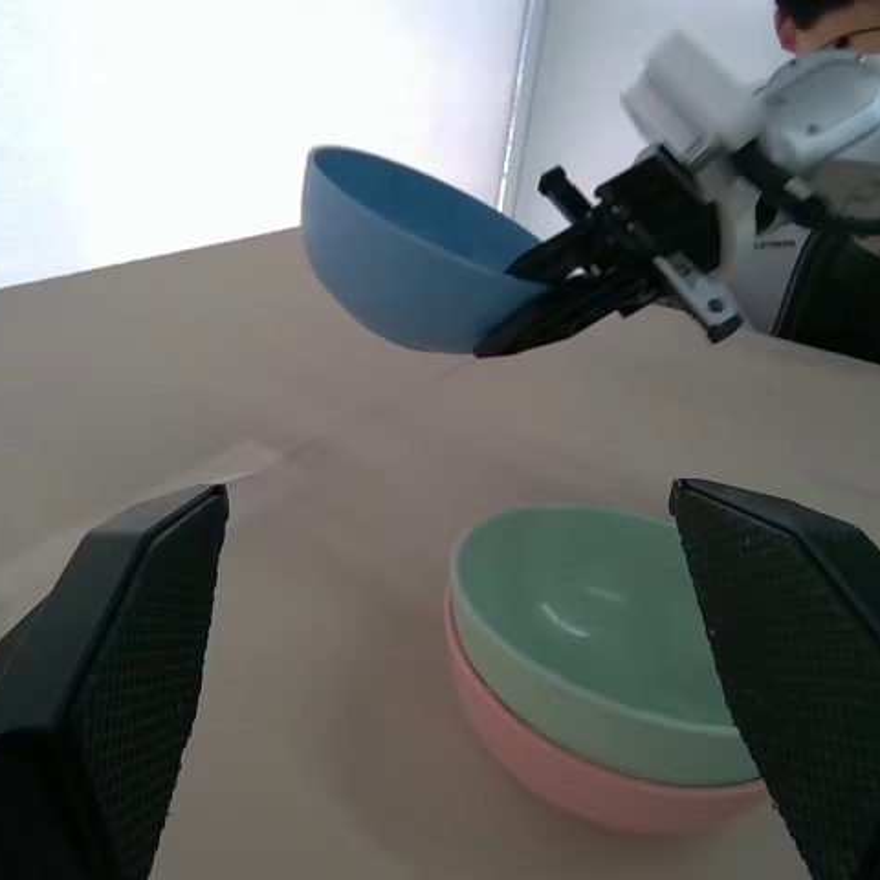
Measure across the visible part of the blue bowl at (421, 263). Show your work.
True size ≈ 9.9 cm
Edges: (303, 208), (515, 308)
Size in the image = √((515 - 303)² + (308 - 208)²) = 234 px
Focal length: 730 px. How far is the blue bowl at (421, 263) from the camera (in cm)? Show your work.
Depth = focal length × true size / size in the image = 730 × 9.9 / 234 = 30.9 cm
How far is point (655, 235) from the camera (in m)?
0.28
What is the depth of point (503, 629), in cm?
29.5
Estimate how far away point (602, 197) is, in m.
0.28
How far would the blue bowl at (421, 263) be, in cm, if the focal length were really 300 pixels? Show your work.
Depth = focal length × true size / size in the image = 300 × 9.9 / 234 = 12.7 cm
